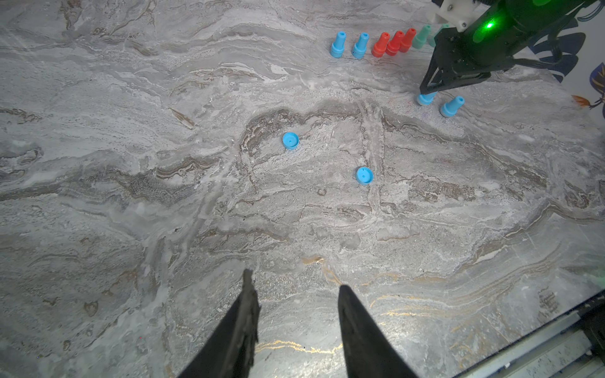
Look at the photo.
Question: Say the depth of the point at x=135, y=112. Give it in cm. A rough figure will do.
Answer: 33 centimeters

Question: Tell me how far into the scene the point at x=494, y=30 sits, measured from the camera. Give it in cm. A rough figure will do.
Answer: 27 centimeters

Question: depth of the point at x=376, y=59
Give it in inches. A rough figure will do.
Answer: 17 inches

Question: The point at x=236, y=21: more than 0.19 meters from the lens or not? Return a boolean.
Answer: true

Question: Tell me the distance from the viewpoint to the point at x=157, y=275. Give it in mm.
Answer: 253 millimeters

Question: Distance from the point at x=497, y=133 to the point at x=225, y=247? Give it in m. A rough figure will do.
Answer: 0.52 meters

